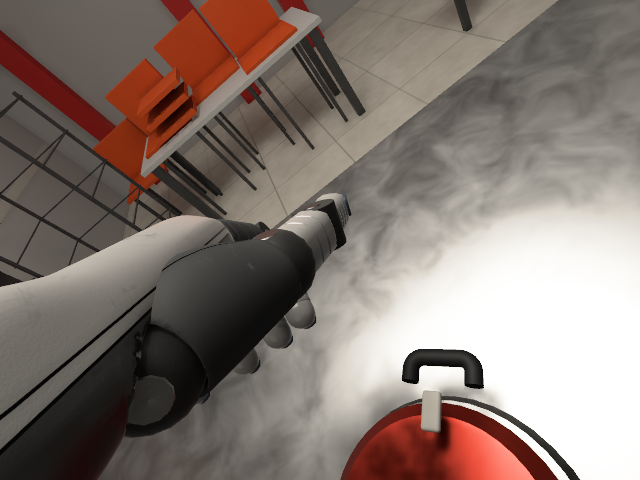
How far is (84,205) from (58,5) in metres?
1.62

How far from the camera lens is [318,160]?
2257mm

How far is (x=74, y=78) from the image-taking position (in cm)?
317.9

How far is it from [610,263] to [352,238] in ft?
0.80

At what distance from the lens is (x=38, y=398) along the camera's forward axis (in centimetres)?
6.6

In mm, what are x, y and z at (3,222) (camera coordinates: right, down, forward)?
(-2157, -119, 2433)

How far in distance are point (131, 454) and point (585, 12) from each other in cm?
76.9

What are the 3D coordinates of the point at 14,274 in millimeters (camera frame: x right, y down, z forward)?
(-1930, 218, 2255)

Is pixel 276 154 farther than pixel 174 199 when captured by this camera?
No

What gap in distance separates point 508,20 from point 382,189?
213.8 centimetres

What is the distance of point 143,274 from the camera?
4.03 inches

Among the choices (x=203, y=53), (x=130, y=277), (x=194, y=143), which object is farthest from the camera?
(x=194, y=143)

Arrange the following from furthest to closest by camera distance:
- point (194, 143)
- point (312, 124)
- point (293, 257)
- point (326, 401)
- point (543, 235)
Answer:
point (194, 143)
point (312, 124)
point (326, 401)
point (543, 235)
point (293, 257)

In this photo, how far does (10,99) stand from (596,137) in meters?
4.23

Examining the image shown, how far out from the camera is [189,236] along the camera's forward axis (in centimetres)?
13.5

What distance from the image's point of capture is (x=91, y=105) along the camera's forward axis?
10.949ft

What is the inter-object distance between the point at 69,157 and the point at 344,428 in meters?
4.20

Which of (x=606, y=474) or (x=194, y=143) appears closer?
(x=606, y=474)

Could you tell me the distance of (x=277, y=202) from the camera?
2.25 meters

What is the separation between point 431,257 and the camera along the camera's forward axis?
0.36 metres

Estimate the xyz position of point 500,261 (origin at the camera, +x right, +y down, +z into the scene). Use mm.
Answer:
(159, 19, 315)

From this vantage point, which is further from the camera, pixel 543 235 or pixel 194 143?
pixel 194 143

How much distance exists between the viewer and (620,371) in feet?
0.75
